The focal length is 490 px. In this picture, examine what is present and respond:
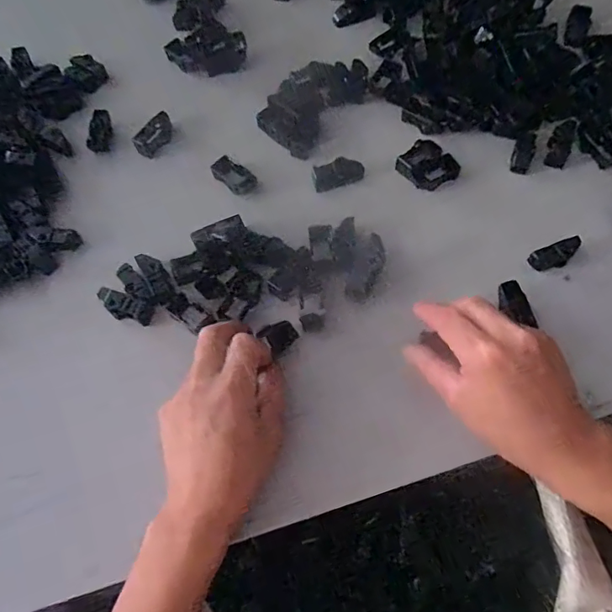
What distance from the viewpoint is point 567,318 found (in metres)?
0.436

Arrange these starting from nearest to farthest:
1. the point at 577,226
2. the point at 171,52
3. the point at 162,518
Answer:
1. the point at 162,518
2. the point at 577,226
3. the point at 171,52

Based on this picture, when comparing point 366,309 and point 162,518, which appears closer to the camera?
point 162,518

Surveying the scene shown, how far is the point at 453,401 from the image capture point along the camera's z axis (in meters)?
0.352

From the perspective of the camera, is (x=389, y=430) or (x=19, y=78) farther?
(x=19, y=78)

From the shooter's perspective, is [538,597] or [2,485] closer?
[538,597]

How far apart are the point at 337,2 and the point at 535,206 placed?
352 mm

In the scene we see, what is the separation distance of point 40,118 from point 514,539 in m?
0.606

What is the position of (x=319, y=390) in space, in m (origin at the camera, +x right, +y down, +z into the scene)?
(0.011, 0.069, 0.399)

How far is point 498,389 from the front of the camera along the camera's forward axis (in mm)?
327

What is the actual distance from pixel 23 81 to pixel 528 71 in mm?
543

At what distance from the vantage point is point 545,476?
32.8cm

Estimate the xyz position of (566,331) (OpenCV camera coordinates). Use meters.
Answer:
(0.230, 0.023, 0.432)

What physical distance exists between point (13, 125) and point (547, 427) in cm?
56.0

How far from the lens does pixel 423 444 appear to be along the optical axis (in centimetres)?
39.8

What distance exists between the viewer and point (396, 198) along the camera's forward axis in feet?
1.528

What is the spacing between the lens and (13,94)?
1.725 feet

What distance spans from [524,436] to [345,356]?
0.487 feet

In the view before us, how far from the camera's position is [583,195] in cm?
47.1

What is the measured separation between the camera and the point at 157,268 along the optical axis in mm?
438

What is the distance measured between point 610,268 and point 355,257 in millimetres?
235

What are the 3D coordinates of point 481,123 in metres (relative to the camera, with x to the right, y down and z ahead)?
(0.181, -0.188, 0.505)

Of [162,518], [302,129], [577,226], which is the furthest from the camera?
[302,129]
